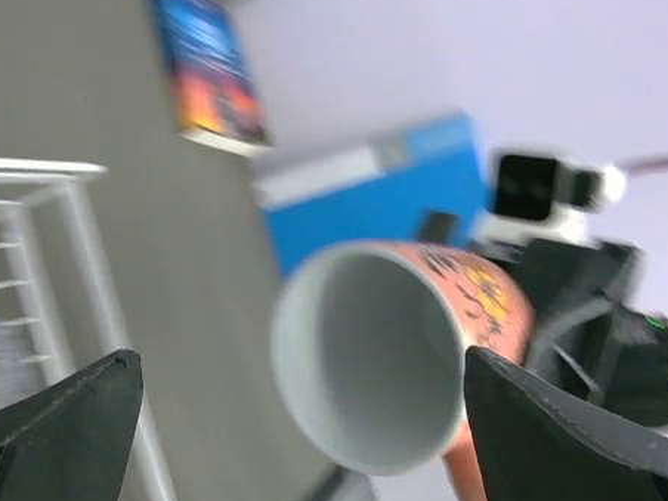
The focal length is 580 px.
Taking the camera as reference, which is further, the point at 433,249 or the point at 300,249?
the point at 300,249

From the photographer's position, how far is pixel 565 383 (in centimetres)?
26.7

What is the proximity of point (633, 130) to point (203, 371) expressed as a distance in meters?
0.561

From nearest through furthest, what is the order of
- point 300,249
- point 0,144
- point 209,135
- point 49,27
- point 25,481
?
point 25,481 < point 0,144 < point 49,27 < point 209,135 < point 300,249

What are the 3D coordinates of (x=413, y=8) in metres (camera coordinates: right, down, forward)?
(0.101, -0.312, 0.772)

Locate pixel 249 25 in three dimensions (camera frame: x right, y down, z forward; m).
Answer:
(-0.125, -0.328, 0.857)

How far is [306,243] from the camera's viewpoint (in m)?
0.810

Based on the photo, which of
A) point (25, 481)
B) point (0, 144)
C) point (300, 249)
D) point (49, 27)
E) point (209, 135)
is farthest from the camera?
point (300, 249)

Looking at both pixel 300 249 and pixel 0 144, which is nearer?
pixel 0 144

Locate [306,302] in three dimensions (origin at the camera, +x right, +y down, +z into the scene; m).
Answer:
(-0.011, 0.020, 0.220)

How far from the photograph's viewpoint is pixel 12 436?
0.274 ft

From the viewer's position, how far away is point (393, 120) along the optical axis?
2.592ft

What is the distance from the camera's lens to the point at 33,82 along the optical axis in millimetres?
501

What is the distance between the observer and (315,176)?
0.803 m

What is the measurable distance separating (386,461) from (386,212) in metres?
0.596

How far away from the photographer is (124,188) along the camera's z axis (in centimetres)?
56.9

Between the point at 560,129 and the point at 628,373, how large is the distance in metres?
0.446

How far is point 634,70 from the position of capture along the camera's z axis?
69.4cm

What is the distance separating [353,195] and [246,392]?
0.302 meters

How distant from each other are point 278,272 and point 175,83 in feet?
0.923

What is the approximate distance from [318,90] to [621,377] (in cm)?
59.4

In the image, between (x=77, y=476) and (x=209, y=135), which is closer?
(x=77, y=476)

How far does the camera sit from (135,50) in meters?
0.654
